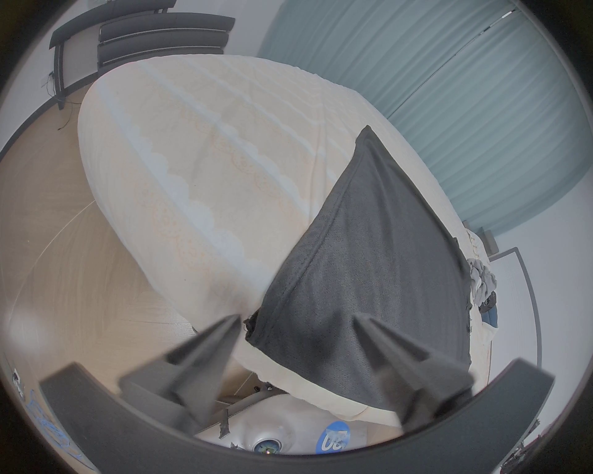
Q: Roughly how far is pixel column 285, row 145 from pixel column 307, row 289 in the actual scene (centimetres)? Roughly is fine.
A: ~15 centimetres
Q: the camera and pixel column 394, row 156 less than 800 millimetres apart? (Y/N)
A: Y
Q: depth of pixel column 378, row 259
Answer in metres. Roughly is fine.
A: ~0.15 metres
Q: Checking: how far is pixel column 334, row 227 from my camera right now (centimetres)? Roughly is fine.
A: ~14 centimetres
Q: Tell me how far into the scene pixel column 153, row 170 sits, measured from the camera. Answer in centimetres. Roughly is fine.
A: ~9 centimetres
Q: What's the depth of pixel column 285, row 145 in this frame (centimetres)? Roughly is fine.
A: ~16 centimetres
